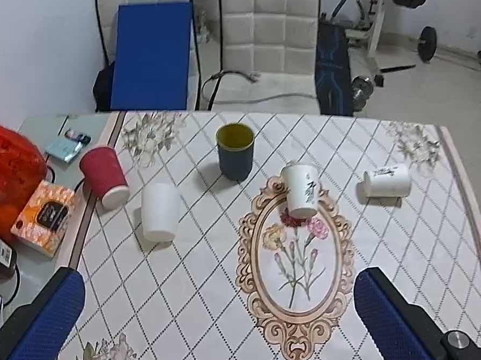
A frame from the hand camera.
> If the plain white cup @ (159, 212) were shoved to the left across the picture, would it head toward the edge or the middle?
The edge
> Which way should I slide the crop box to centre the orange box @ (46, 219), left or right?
Left
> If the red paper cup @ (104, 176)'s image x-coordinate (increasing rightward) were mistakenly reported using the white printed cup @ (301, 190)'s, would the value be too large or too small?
Too large
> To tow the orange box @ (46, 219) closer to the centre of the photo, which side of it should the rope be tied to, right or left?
Right
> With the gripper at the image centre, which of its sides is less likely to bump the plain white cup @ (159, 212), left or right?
Right
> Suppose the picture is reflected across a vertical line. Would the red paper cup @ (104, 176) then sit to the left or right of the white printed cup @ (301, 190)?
Right
